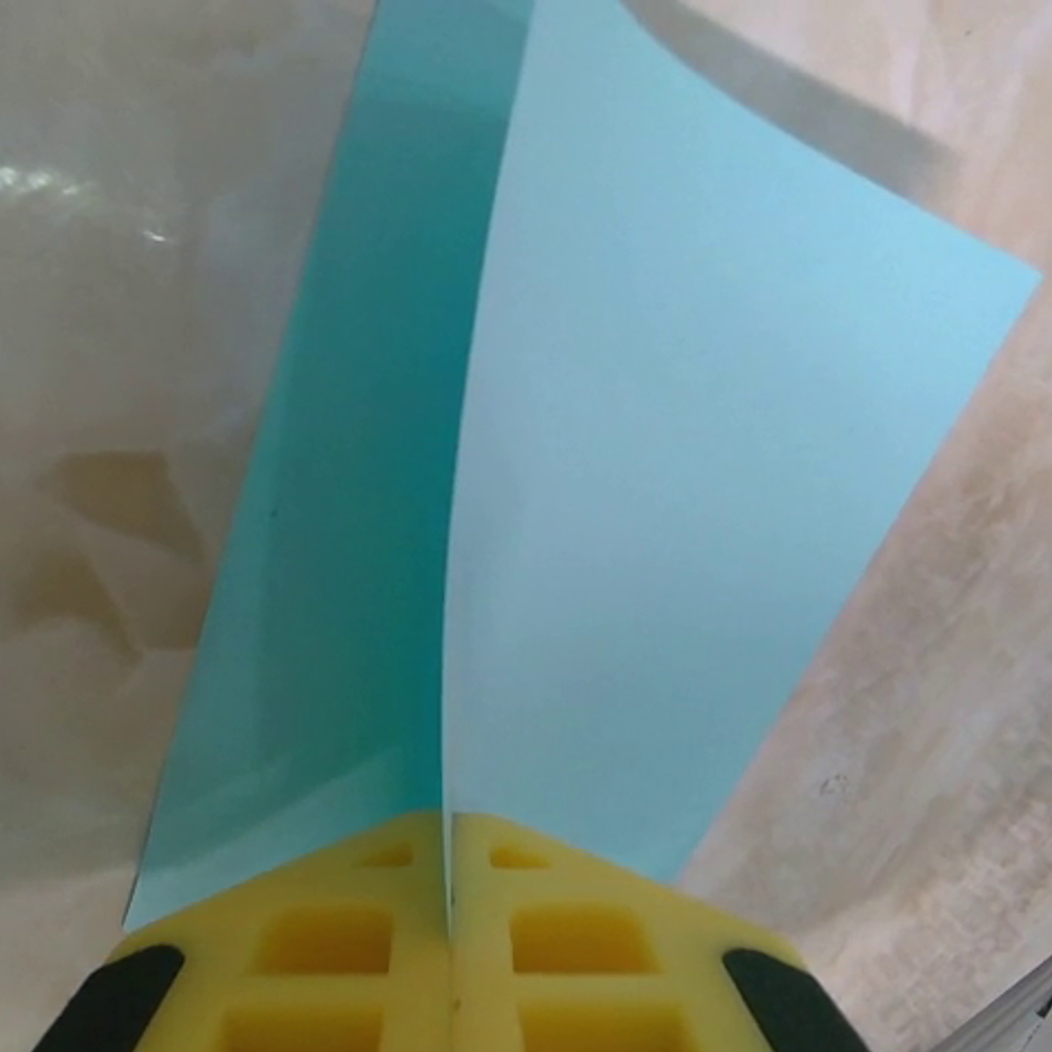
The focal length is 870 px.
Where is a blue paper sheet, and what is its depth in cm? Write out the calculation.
Pixel: (732, 343)
Edges: (446, 711), (790, 139)
Apparent span = √((790 − 446)² + (711 − 139)²) = 667 px
Physical span ≈ 7.9 cm
Distance from the camera = focal length × physical span / apparent span = 870 × 7.9 / 667 = 10.3 cm
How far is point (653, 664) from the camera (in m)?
0.130
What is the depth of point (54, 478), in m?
0.069
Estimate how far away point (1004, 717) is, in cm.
25.0
